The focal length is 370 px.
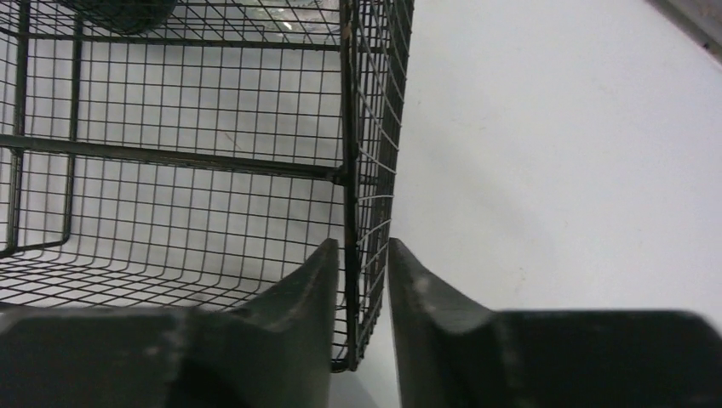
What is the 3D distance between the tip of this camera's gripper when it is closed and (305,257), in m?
0.117

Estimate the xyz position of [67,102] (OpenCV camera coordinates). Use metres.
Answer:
(-0.230, -0.080, 0.281)

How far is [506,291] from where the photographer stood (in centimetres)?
23.6

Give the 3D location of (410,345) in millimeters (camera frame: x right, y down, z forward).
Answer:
(10, 31, 81)

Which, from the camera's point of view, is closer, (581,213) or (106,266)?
(581,213)

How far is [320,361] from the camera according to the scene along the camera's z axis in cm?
8.9

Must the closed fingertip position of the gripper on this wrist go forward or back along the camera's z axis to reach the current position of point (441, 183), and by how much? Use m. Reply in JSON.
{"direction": "forward", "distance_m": 0.091}

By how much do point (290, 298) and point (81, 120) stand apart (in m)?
0.290

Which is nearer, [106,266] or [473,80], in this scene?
[473,80]

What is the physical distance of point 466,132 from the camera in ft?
0.776

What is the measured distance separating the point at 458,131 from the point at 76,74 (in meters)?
0.291

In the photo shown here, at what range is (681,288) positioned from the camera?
21.9cm

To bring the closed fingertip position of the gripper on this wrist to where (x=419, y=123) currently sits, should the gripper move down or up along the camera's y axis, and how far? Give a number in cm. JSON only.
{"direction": "up", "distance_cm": 7.1}

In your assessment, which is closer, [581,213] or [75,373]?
[75,373]

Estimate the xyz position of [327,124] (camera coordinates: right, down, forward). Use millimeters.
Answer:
(-25, -56, 251)

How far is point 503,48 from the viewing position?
0.758ft

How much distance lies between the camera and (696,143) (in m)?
0.215

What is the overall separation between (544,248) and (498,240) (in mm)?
28

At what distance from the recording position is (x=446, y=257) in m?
0.241

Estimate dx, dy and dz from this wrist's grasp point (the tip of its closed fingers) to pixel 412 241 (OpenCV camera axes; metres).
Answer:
(0.033, 0.007, 0.095)

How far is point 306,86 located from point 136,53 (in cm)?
13.6

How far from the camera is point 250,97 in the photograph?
0.260m

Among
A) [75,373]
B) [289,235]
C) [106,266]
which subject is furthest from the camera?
[106,266]

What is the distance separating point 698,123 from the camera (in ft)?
0.704

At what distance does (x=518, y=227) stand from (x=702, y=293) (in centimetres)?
11.3

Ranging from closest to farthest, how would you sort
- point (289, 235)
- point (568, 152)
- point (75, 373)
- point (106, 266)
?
point (75, 373), point (568, 152), point (289, 235), point (106, 266)

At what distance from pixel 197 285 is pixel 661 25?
0.349 m
